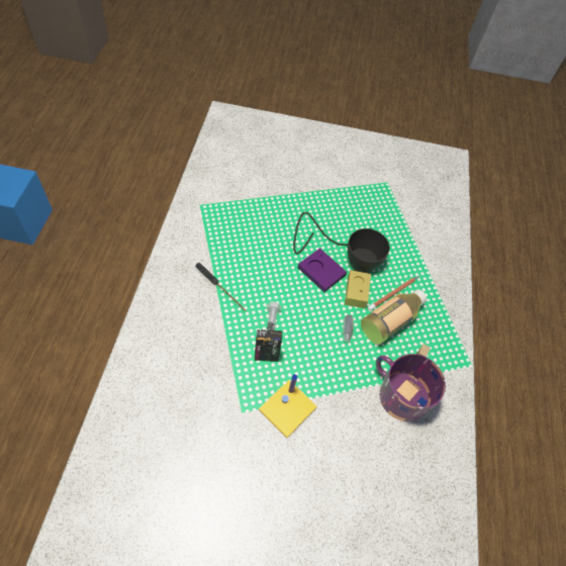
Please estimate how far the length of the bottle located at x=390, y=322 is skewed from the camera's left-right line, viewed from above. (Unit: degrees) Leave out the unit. 38
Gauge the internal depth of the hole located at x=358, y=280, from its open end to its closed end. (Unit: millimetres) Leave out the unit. 5
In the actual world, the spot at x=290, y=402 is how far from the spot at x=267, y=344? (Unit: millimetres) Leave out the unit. 112
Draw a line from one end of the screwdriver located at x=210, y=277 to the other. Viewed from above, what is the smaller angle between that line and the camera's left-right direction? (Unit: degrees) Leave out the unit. 45
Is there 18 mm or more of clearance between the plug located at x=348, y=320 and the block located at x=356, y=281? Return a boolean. true
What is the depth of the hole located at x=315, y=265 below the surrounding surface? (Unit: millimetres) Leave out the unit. 8
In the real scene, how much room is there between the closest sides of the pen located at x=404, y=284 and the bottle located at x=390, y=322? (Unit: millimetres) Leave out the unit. 17
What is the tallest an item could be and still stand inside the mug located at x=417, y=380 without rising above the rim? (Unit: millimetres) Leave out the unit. 74
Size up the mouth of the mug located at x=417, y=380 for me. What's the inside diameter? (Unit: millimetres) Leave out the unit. 94
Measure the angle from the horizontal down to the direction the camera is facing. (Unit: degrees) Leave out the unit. 57
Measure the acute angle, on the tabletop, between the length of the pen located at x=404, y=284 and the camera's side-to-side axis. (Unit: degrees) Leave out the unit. 37
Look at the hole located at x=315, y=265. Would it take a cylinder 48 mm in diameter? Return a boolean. false
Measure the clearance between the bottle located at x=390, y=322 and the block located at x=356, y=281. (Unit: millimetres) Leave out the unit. 22
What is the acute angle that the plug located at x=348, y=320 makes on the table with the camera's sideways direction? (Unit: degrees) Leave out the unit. 82
